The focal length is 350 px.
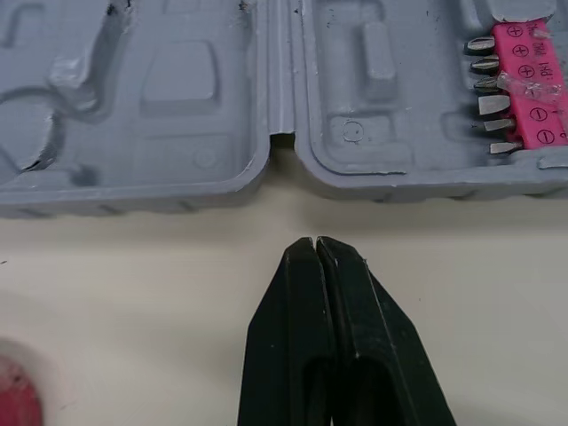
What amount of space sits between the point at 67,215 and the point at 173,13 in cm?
9.0

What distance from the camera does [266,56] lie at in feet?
0.372

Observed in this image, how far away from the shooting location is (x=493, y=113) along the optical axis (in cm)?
11.5

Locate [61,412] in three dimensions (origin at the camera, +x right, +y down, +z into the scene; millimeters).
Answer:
(-69, 61, 104)

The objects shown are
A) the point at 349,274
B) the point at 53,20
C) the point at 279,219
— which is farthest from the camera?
the point at 53,20

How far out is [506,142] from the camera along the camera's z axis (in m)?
0.113

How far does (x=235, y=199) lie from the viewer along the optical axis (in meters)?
0.105

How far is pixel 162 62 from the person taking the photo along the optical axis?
131mm

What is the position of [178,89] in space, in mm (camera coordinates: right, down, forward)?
(-40, -45, 126)

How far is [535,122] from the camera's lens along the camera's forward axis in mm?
106

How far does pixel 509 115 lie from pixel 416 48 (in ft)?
0.133

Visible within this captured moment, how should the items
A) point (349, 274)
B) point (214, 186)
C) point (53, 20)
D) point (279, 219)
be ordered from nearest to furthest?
point (349, 274) → point (214, 186) → point (279, 219) → point (53, 20)

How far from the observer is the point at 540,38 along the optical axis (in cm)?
11.5

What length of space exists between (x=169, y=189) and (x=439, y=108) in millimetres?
94

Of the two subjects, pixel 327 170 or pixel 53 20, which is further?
pixel 53 20

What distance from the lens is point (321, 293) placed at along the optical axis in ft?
0.224

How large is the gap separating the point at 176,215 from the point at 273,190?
0.111ft

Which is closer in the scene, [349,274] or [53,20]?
[349,274]

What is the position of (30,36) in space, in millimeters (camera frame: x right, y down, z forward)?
(-106, -72, 141)

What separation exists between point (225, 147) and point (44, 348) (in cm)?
8.8

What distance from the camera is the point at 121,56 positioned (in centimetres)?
13.5

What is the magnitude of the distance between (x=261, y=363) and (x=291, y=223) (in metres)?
0.062
